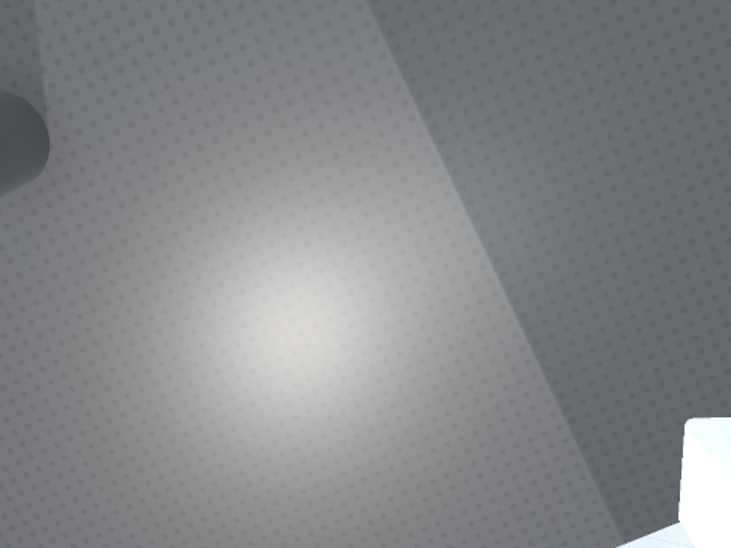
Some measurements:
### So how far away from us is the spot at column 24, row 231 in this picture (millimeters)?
Somewhere near 844 millimeters.

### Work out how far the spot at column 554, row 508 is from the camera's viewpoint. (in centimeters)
Somewhere near 92 centimeters.

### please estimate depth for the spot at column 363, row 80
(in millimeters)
I'd estimate 797 millimeters.

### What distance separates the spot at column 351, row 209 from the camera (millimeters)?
That's 831 millimeters.

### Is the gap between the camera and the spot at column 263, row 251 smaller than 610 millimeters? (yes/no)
No

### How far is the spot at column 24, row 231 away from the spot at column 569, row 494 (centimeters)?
Roughly 58 centimeters in a straight line.

